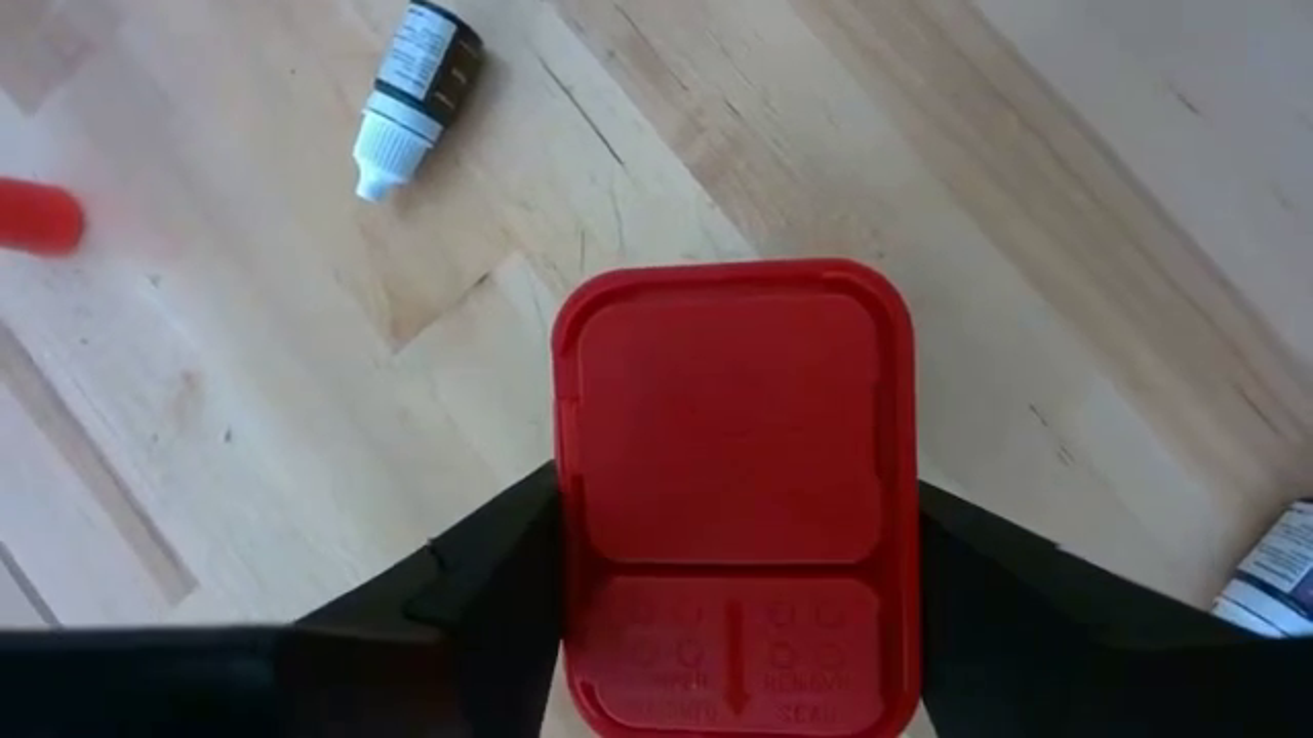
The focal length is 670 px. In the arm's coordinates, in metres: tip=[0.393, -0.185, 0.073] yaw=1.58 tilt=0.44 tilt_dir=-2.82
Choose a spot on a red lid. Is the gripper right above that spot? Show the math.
Red lid: pixel (733, 443)
Where the gripper would land: (724, 491)
Offset right in the image ≈ 0.003 m
Offset up in the image ≈ 0.009 m
Image right, in the arm's axes = (cos(yaw), sin(yaw)) = (cos(1.58), sin(1.58)) = (-0.009, 1.000)
Image up, in the arm's axes = (-sin(yaw), cos(yaw)) = (-1.000, -0.009)
Move = offset right · image right + offset up · image up = 0.003 · (-0.009, 1.000) + 0.009 · (-1.000, -0.009) = (-0.009, 0.003) m
Goal = tip + move = (0.393, -0.185) + (-0.009, 0.003) = (0.384, -0.182) m
Distance to move = √((-0.009)² + 0.003²) = 0.009 m
Lined up (within 0.02 m)? 0.009 < 0.02, so yes
